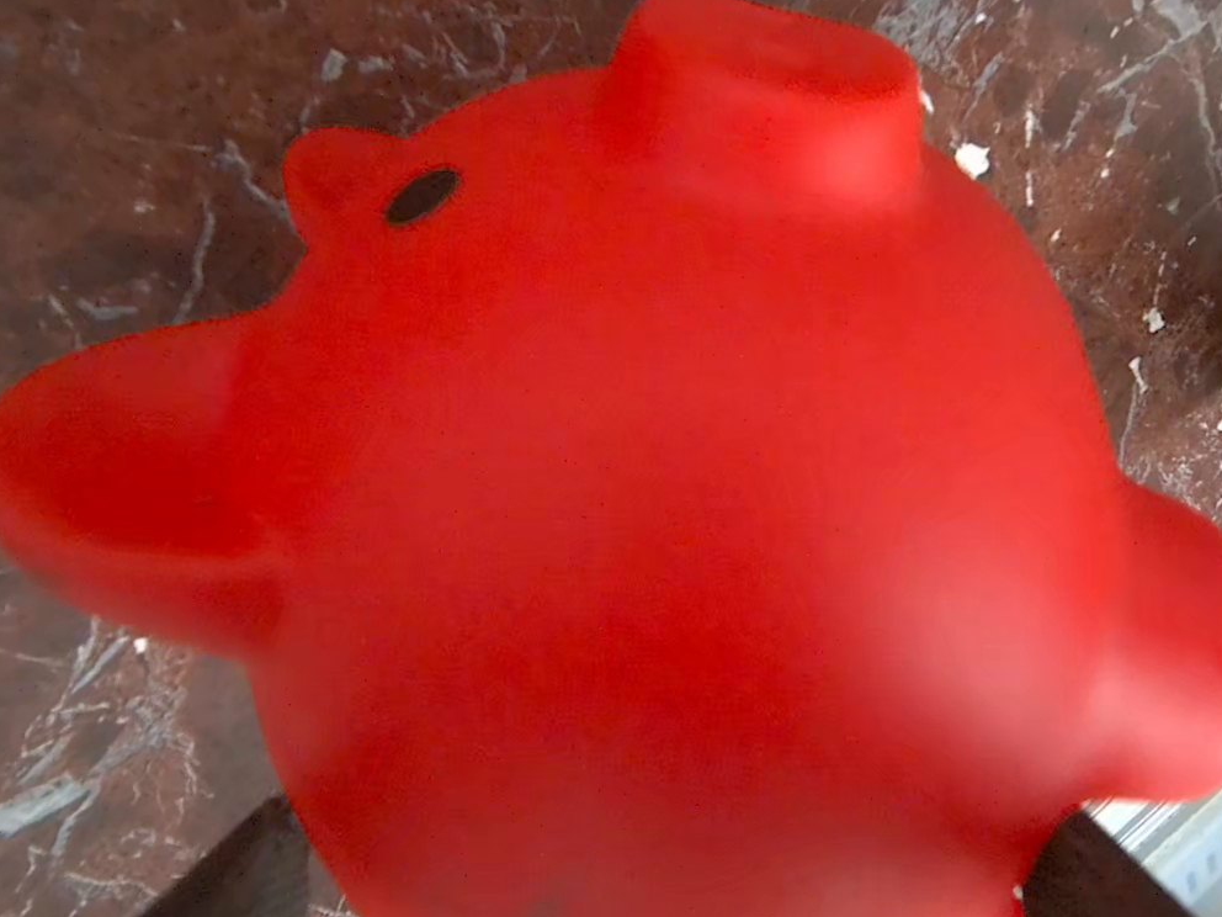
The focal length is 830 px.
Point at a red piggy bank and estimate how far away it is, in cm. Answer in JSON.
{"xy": [653, 525], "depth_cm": 6.8}
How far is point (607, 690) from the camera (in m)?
0.069
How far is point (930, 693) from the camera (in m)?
0.071
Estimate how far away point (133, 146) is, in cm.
11.8
